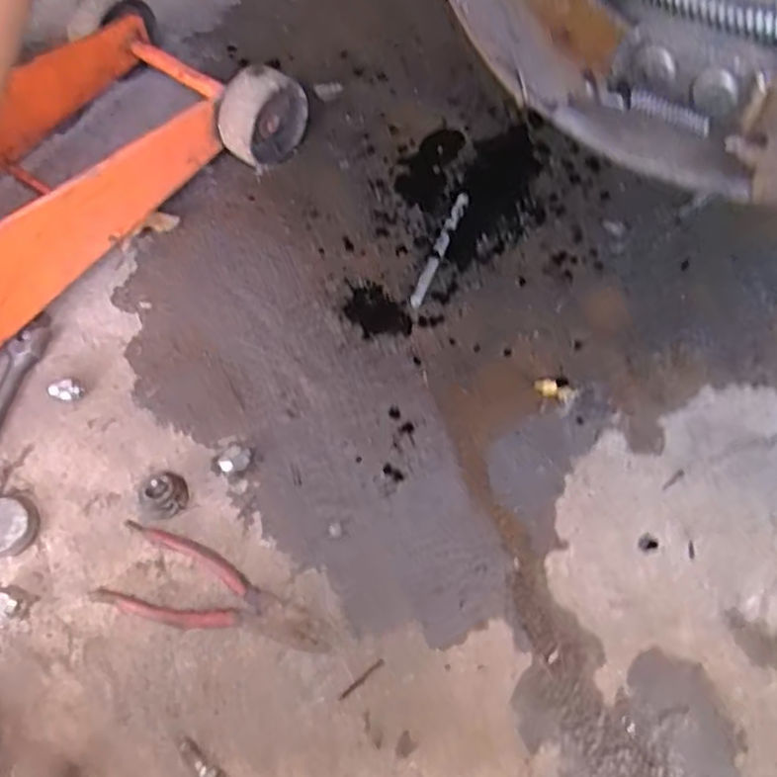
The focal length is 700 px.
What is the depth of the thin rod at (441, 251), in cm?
72.3
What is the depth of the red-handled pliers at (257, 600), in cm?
56.4
